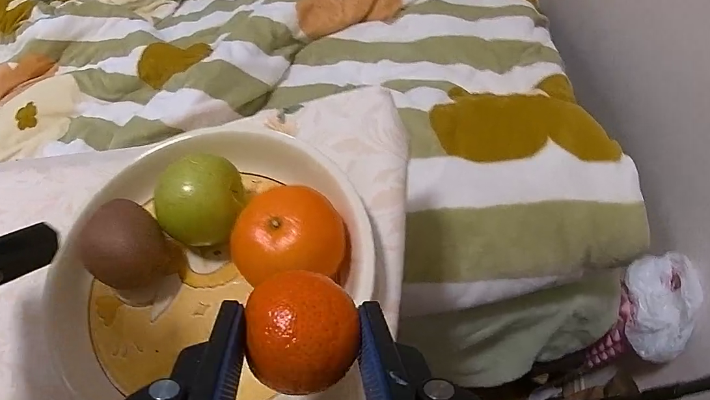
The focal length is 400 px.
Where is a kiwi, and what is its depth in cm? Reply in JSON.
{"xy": [125, 249], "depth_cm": 21.1}
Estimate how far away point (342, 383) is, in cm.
18.0
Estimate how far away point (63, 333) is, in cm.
20.4
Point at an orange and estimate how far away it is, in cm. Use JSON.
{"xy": [302, 322], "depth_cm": 10.4}
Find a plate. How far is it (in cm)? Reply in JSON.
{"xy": [110, 349], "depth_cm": 21.4}
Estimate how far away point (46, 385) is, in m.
0.21
